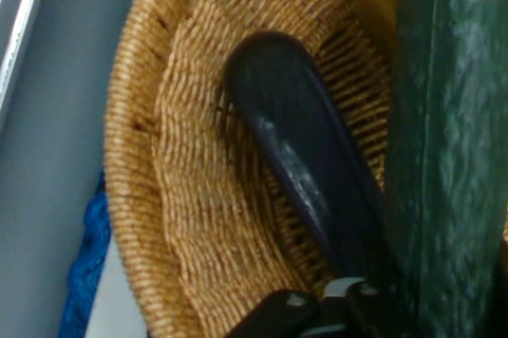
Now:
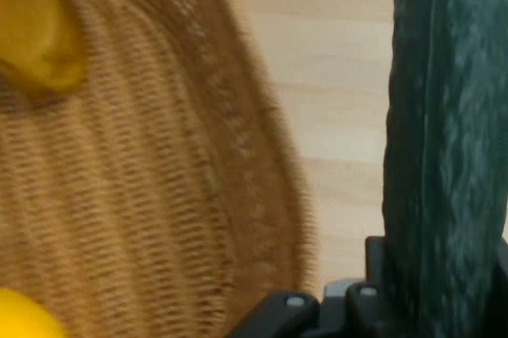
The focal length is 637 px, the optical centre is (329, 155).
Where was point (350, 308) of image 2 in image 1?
on the gripper
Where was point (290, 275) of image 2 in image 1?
out of view
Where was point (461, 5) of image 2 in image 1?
moved
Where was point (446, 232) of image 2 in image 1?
moved
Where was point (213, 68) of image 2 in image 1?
out of view
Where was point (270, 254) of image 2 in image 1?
out of view
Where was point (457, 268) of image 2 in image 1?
moved
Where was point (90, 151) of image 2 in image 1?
out of view
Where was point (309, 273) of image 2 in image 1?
out of view
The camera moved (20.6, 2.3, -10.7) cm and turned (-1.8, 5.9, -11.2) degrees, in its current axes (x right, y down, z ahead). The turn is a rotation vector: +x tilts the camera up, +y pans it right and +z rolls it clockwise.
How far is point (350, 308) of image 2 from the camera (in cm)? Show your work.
Same point in image 1: it moves with the camera, so can't triangulate
Depth ≈ 13.4 cm
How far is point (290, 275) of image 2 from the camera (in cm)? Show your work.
Same point in image 1: out of view, so can't triangulate
Depth ≈ 32.5 cm
